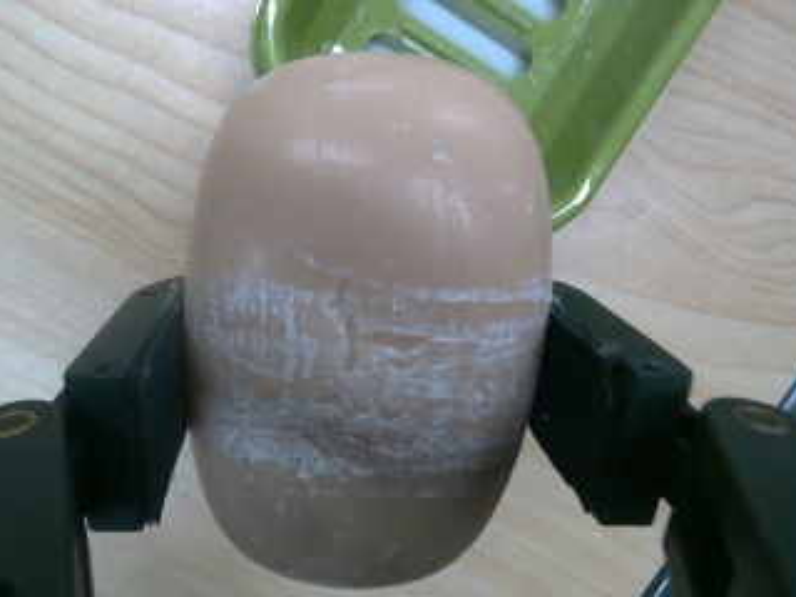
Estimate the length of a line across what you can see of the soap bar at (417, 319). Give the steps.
Real span ≈ 5.4 cm
Edge pixels: (185, 319), (546, 319)
Span in pixels = 546 - 185 = 361 px
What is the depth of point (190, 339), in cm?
8.2
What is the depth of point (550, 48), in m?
0.141
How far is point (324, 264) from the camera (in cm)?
6.8
